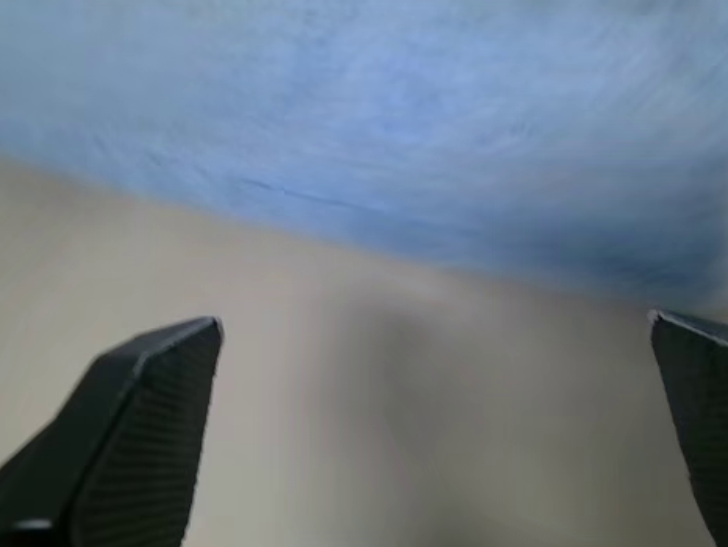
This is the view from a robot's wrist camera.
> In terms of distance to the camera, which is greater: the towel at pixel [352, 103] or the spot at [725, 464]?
Between the towel at pixel [352, 103] and the spot at [725, 464], the greater distance from the camera belongs to the towel at pixel [352, 103].
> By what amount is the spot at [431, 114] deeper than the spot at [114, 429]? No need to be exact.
Relative to the spot at [114, 429], the spot at [431, 114] is further back by 11 centimeters.
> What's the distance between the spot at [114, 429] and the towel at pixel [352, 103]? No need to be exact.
distance from the spot at [114, 429] to the towel at pixel [352, 103] is roughly 14 centimeters
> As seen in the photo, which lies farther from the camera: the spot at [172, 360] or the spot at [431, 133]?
Depth comparison of the spot at [172, 360] and the spot at [431, 133]: the farther is the spot at [431, 133].
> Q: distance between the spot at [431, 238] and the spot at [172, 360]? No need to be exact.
The segment joining the spot at [431, 238] and the spot at [172, 360] has a length of 9 centimeters.
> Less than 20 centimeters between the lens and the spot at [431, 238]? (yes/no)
Yes
